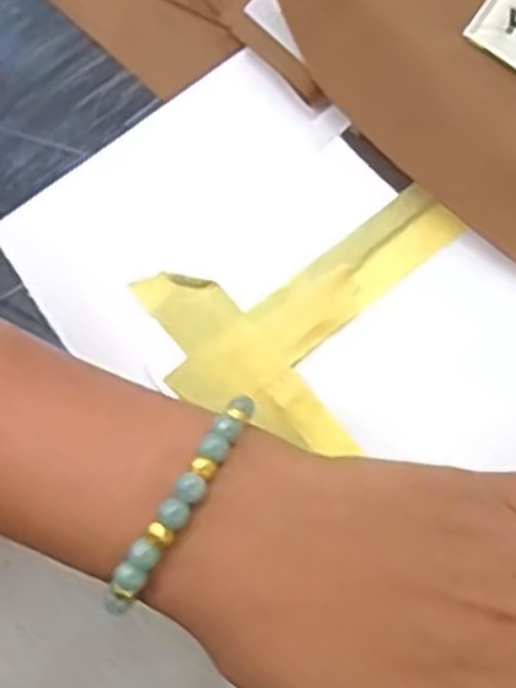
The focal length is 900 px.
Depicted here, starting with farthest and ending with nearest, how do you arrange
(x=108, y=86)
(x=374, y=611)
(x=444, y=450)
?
(x=108, y=86), (x=444, y=450), (x=374, y=611)

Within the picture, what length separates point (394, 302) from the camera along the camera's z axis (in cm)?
29.8

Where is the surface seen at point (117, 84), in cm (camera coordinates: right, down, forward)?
(-4.8, -9.2, 33.6)

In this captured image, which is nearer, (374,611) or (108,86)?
(374,611)

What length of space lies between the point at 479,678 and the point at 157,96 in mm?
223

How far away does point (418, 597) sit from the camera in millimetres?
240

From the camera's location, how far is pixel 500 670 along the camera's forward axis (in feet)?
0.767

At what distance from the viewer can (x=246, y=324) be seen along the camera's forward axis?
304 millimetres

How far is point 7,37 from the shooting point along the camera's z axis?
1.139 feet

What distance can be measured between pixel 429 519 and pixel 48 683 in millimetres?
145

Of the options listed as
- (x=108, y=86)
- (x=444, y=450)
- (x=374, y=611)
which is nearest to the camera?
(x=374, y=611)

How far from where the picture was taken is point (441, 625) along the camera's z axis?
23.8 cm

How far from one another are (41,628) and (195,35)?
0.693ft

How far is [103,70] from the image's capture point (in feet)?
1.108

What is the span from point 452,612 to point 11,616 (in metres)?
0.155

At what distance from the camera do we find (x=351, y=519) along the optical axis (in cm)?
24.7

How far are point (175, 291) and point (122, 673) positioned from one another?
0.421ft

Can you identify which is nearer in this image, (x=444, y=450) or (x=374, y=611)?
(x=374, y=611)

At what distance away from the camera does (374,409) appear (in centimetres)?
29.5

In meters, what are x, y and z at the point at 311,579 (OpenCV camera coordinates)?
(0.015, 0.063, 0.239)

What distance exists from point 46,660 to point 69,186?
0.161 meters

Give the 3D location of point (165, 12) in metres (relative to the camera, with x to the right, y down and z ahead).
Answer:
(-0.032, -0.119, 0.336)
